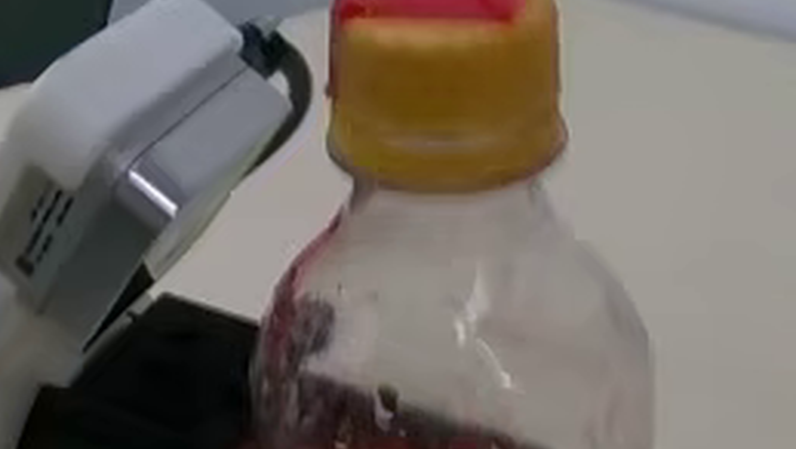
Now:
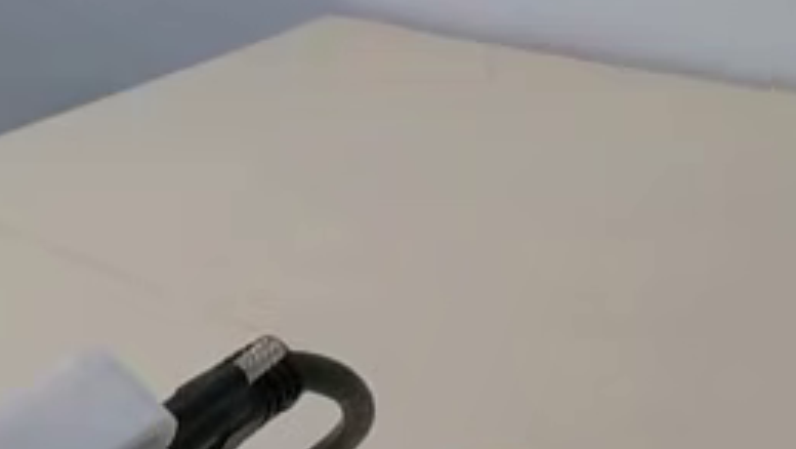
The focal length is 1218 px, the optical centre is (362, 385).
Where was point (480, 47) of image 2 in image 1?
[642, 16]
